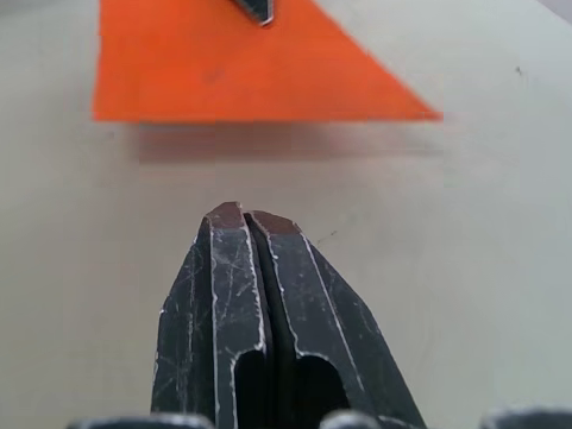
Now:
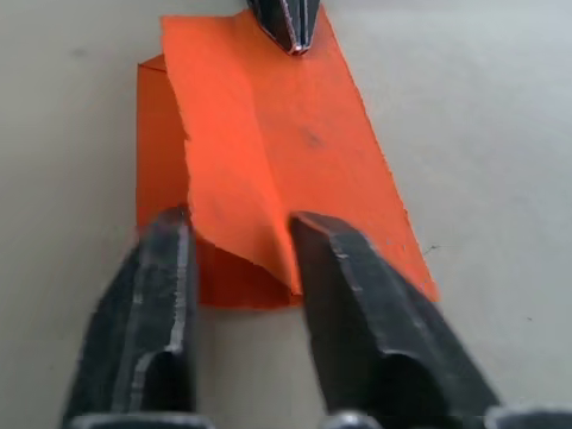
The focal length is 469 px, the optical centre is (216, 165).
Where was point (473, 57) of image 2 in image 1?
[388, 66]
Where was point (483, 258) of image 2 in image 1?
[394, 223]
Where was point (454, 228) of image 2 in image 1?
[374, 207]
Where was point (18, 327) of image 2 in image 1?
[122, 323]
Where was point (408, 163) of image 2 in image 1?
[341, 167]
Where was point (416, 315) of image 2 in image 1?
on the gripper
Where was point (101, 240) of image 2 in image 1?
[154, 264]
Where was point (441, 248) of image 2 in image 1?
[365, 223]
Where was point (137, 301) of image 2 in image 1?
on the gripper
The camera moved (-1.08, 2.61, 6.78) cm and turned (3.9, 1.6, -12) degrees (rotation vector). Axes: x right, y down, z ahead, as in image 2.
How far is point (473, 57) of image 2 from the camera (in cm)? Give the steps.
In image 1: (388, 66)
Lens distortion: small
Without the rotation = (388, 66) rotated by (-3.9, -1.6, 12) degrees = (385, 135)
Shift in x = 385 − 473 = -88 px
Pixels from centre = 385 − 216 = 169 px
Depth = (focal length × move right − pixels from centre × move ahead) / shift = (469 × (-1.08) − 169 × 6.78) / (-88) = (-506.52 − 1145.82) / (-88) = -1652.34 / (-88) = 18.8 cm
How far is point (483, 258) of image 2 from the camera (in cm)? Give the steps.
In image 1: (394, 223)
Lens distortion: small
Without the rotation = (394, 223) rotated by (-3.9, -1.6, 12) degrees = (362, 289)
Shift in x = 362 − 483 = -121 px
Pixels from centre = 362 − 216 = 146 px
Depth = (focal length × move right − pixels from centre × move ahead) / shift = (469 × (-1.08) − 146 × 6.78) / (-121) = (-506.52 − 989.88) / (-121) = -1496.4 / (-121) = 12.4 cm
